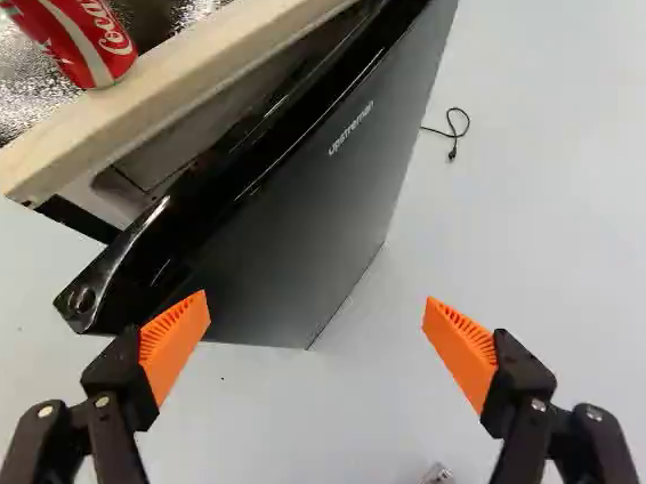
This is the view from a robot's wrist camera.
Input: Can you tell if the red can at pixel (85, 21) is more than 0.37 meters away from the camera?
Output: no
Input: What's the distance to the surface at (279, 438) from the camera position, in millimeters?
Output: Roughly 752 millimeters from the viewpoint.
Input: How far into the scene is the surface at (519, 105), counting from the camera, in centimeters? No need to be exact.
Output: Estimated at 121 centimeters.
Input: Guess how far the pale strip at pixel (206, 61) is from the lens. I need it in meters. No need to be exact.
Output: About 0.21 meters from the camera.
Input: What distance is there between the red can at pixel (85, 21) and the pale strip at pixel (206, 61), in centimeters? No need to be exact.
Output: About 8 centimeters, straight-line.
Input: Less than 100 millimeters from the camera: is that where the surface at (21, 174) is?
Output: no
